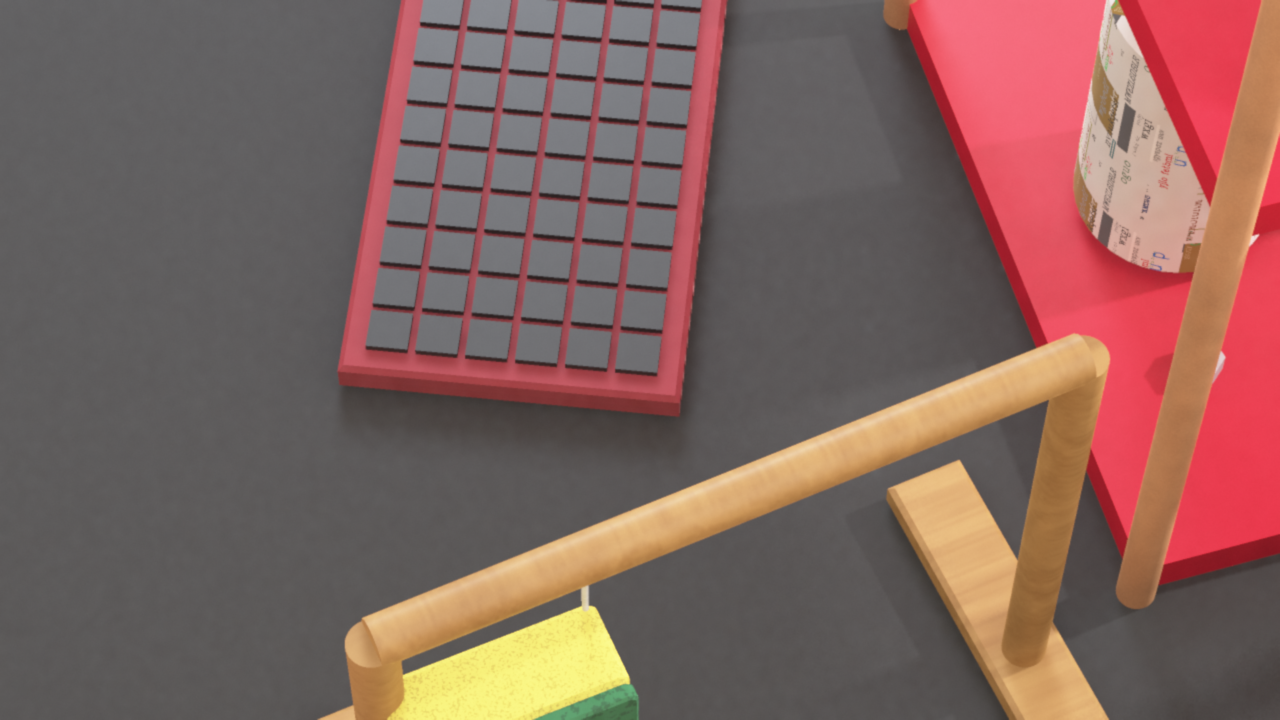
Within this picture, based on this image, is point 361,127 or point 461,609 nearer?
point 461,609

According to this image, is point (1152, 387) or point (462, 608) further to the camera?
point (1152, 387)

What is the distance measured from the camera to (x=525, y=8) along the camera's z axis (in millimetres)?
1478

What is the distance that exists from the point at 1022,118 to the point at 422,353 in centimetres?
25.6

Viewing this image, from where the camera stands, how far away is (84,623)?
4.444 ft

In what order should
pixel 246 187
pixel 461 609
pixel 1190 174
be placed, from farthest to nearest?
1. pixel 246 187
2. pixel 1190 174
3. pixel 461 609

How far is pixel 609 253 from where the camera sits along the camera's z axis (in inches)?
55.84

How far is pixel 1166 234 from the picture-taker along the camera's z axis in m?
1.387

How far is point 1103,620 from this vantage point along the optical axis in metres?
1.357

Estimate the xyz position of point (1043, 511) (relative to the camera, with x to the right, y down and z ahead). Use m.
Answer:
(0.135, 0.051, 1.236)

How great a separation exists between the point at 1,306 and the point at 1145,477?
17.66 inches

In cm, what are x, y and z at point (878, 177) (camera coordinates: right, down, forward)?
(9.4, -7.2, 145.7)

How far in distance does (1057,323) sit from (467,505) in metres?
0.234

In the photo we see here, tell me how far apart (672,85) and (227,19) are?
18.6 cm

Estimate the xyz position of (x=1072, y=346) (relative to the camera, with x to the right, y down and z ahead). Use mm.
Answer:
(135, -4, 1156)

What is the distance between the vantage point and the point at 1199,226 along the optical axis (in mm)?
1381

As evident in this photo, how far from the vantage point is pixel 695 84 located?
1.463m

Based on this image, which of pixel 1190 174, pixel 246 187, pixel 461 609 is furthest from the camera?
pixel 246 187

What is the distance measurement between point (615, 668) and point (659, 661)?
0.672ft

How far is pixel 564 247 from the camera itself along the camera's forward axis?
142.0cm

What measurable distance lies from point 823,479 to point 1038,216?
0.322 meters

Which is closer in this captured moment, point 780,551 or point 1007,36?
point 780,551

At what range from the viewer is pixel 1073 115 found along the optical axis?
1.453 metres
